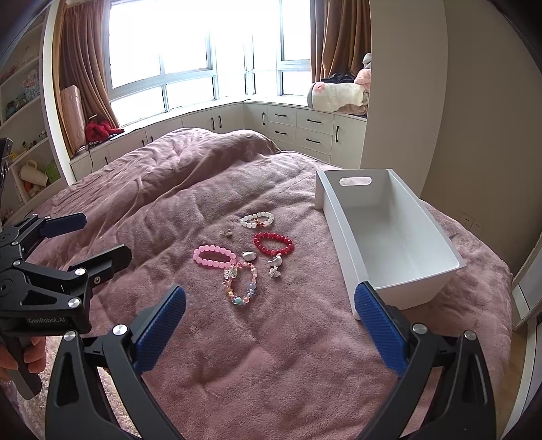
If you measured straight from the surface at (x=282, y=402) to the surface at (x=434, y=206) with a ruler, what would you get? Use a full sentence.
The distance separating the surface at (x=282, y=402) and the surface at (x=434, y=206) is roughly 112.2 centimeters.
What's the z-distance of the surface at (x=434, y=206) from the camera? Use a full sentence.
The estimated depth of the surface at (x=434, y=206) from the camera is 84.8 centimeters.
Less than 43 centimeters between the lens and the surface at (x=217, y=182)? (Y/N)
N.
